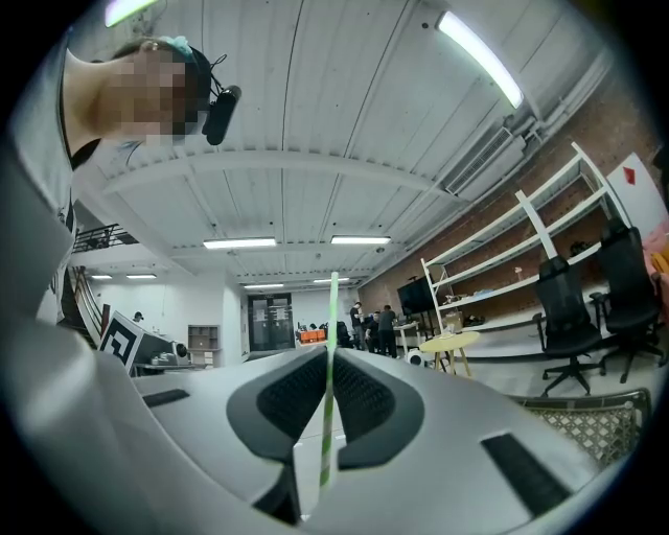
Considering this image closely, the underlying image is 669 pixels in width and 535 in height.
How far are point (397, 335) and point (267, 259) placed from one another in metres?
4.030

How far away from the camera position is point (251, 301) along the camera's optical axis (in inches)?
195.87

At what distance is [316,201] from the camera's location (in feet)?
7.291

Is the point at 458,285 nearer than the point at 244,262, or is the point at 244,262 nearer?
the point at 458,285

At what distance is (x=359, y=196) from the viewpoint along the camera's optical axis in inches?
89.41

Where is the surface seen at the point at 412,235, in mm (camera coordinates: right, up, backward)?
(1930, 786, -3656)

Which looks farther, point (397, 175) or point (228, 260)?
point (228, 260)

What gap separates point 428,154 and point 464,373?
2879 mm

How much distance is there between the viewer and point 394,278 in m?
4.420

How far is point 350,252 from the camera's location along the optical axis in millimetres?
4047

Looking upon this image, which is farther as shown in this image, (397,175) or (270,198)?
(270,198)

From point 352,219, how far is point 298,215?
97.3cm

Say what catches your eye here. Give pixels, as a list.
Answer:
- straw [328,387]

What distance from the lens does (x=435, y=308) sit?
259.9cm

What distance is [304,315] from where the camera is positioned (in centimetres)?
504.9

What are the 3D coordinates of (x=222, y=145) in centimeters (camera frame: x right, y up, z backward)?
(-114.1, 123.6, -116.6)

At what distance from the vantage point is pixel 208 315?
3.229 metres

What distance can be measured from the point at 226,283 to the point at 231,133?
3663 mm
